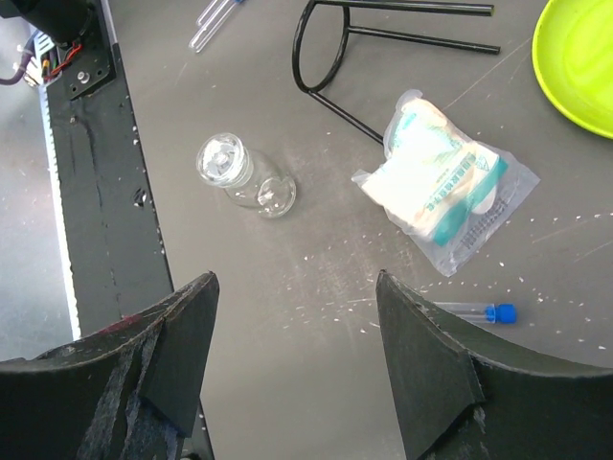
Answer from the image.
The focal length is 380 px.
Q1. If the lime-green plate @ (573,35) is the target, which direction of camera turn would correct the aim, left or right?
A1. right

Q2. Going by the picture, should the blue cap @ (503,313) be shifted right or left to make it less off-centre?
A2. left

